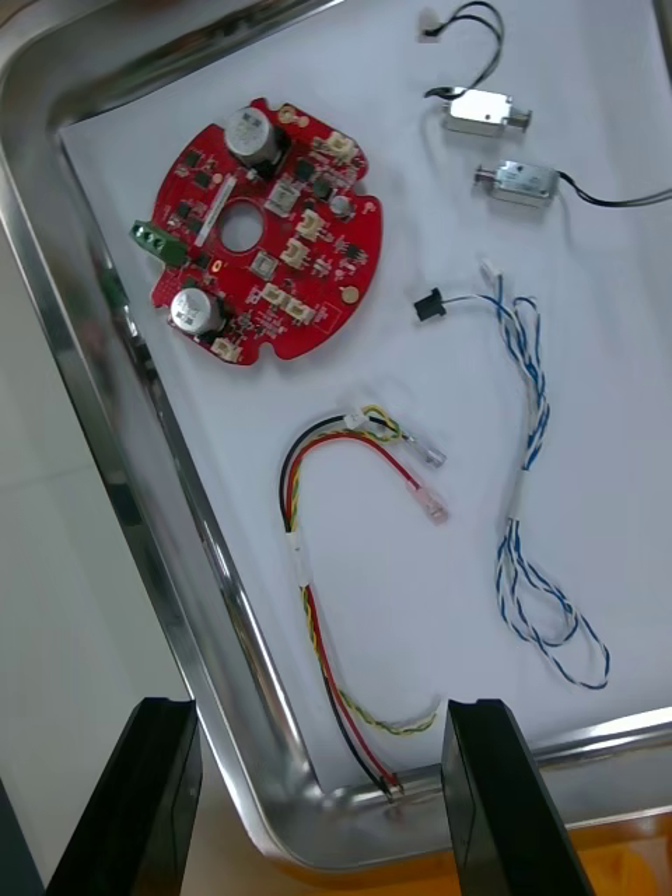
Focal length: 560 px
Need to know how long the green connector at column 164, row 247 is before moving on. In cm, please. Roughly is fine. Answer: 2 cm
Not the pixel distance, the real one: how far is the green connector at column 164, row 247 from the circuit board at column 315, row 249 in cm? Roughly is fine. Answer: 5 cm
